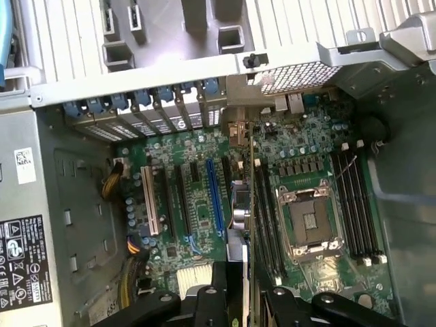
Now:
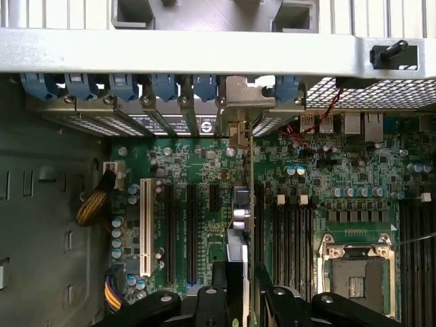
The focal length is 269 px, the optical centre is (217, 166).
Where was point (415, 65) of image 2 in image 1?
[268, 63]
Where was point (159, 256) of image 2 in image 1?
[162, 219]
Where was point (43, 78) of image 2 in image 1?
[75, 104]
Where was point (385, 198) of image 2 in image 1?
[319, 153]
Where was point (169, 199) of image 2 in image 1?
[164, 179]
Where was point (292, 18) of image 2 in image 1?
[229, 37]
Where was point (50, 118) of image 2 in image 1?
[79, 129]
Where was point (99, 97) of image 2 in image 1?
[106, 110]
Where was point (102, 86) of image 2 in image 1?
[107, 104]
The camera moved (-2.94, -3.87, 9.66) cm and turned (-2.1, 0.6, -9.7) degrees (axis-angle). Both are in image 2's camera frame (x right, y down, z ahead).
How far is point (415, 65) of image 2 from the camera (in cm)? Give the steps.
Same point in image 1: (268, 63)
Lens distortion: small
Without the rotation = (268, 63) rotated by (2.1, -0.6, 9.7) degrees = (283, 62)
Parallax in x = 283 - 415 = -132 px
Pixels from centre = 283 - 217 = 66 px
Depth = (focal length * move right - pixels from centre * move ahead) / parallax = (269 * (-2.94) - 66 * 9.66) / (-132) = (-790.86 - 637.56) / (-132) = -1428.42 / (-132) = 10.8 cm
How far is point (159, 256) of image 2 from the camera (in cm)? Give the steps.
Same point in image 1: (162, 219)
Lens distortion: small
Without the rotation = (162, 219) rotated by (2.1, -0.6, 9.7) degrees = (152, 199)
Parallax in y = 199 - 256 = -57 px
Pixels from centre = 199 - 166 = 33 px
Depth = (focal length * move down - pixels from centre * move ahead) / parallax = (269 * (-3.87) - 33 * 9.66) / (-57) = (-1041.03 - 318.78) / (-57) = -1359.81 / (-57) = 23.9 cm
